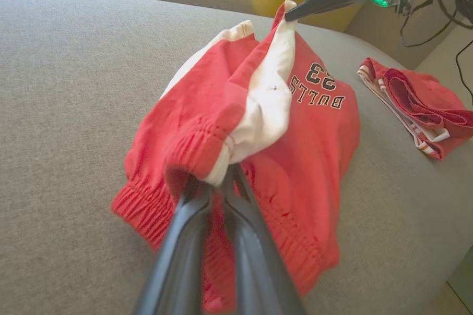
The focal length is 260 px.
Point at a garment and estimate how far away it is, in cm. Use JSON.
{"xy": [426, 106], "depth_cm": 34.2}
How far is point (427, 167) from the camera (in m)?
0.313
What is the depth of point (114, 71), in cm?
21.8
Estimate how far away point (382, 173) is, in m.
0.265
